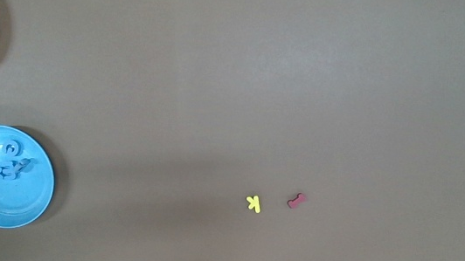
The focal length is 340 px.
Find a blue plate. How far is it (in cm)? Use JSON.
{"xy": [2, 174], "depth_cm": 64.1}
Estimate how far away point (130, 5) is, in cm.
60.0
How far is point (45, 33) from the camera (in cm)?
61.1
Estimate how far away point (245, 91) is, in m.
0.620
